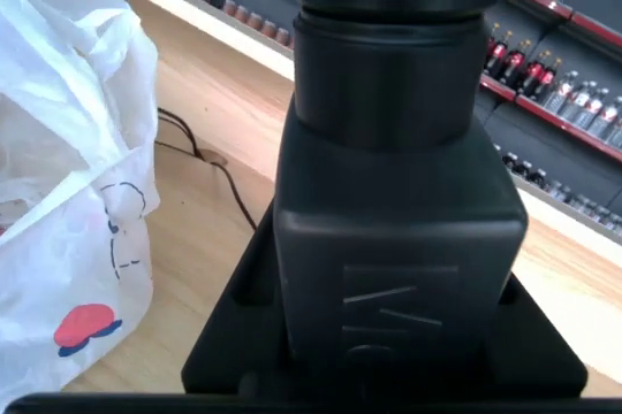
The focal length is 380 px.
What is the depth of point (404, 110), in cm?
6.0
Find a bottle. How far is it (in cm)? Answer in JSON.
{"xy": [585, 115], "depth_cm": 157.3}
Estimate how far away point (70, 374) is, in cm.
19.1
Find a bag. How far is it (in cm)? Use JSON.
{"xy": [63, 197], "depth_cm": 20.2}
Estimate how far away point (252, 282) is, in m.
0.09
